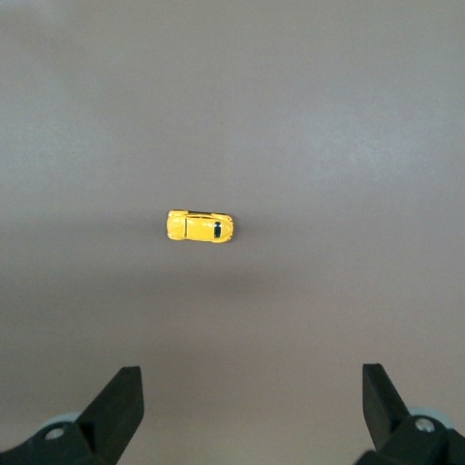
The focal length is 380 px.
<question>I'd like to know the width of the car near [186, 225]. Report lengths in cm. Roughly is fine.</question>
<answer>4</answer>
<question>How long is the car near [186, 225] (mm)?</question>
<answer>103</answer>
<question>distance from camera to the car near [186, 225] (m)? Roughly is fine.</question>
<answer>0.58</answer>
